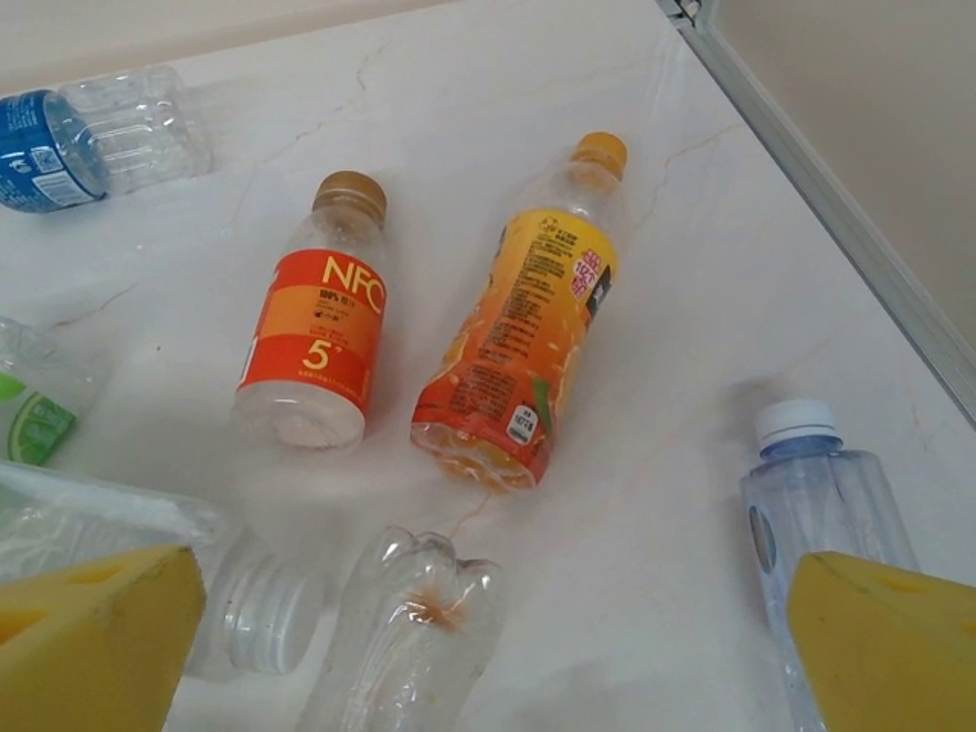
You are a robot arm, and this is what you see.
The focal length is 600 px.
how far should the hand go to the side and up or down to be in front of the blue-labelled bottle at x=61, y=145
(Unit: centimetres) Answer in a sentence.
The alignment correction needed for the blue-labelled bottle at x=61, y=145 in the tool frame is 24.9 cm left and 3.2 cm up.

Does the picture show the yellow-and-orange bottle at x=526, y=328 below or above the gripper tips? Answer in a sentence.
In the picture, the yellow-and-orange bottle at x=526, y=328 is above the gripper tips.

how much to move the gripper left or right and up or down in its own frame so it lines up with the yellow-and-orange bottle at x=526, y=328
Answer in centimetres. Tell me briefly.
It's 1.5 cm right and 3.1 cm down.

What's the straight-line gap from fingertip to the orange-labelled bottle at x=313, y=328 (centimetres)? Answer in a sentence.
The distance separating the orange-labelled bottle at x=313, y=328 from the fingertips is 19.3 cm.

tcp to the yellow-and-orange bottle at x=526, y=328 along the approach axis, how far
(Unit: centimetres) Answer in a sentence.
Counting only the direction the gripper points, the yellow-and-orange bottle at x=526, y=328 is ahead of the jaw tips by 17.3 cm.

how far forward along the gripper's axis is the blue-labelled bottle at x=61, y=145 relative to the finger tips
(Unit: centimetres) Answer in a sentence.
The forward distance from the fingertips along the tool axis to the blue-labelled bottle at x=61, y=145 is 29.2 cm.

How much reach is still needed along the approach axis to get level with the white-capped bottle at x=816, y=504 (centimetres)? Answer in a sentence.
Along the tool axis, the white-capped bottle at x=816, y=504 sits beyond the tool tip by 11.7 cm.

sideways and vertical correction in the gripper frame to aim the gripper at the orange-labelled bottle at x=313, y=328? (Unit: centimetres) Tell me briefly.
Shift 7.9 cm left and 3.2 cm down.

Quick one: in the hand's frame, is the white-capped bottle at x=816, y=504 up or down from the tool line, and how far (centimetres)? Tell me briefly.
The gripper should go 8.1 cm down.

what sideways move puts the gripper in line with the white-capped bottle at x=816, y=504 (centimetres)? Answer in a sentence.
The lateral offset of the white-capped bottle at x=816, y=504 from the gripper fingertips is 12.8 cm right.

